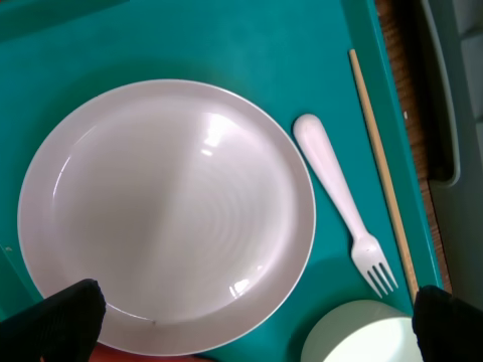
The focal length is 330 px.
Q: quick check: the white plate at (168, 199) left or right of the tool tip
Format: JSON
A: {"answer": "left"}
Q: Looking down the gripper's axis, how far ahead of the tips is the white plate at (168, 199)? [cm] A rough figure will do. Format: JSON
A: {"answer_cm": 12}
